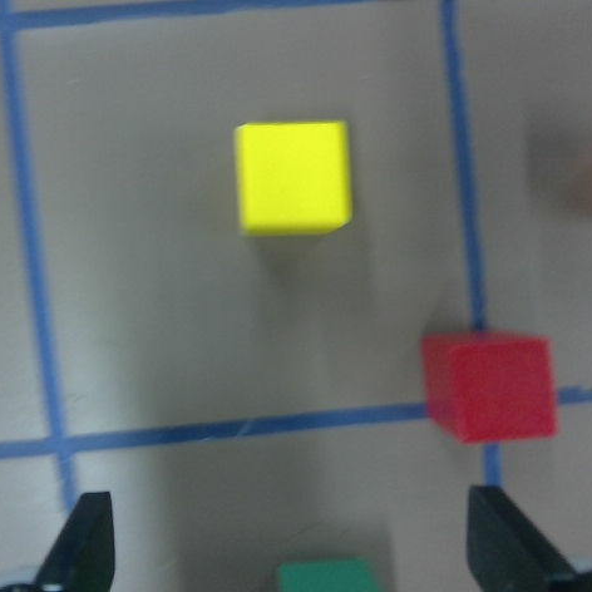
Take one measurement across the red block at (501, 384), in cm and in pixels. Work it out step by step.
True size ≈ 6.2 cm
Opposite edges: (426, 391), (552, 381)
Size in pixels = √((552 − 426)² + (391 − 381)²) = 126 px
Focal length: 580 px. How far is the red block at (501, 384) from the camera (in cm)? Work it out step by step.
Depth = focal length × true size / size in pixels = 580 × 6.2 / 126 = 28.5 cm
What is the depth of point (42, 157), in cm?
32.1
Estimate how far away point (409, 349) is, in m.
0.33
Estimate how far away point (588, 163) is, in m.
0.33
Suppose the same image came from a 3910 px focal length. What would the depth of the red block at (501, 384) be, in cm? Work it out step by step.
Depth = focal length × true size / size in pixels = 3910 × 6.2 / 126 = 192.4 cm
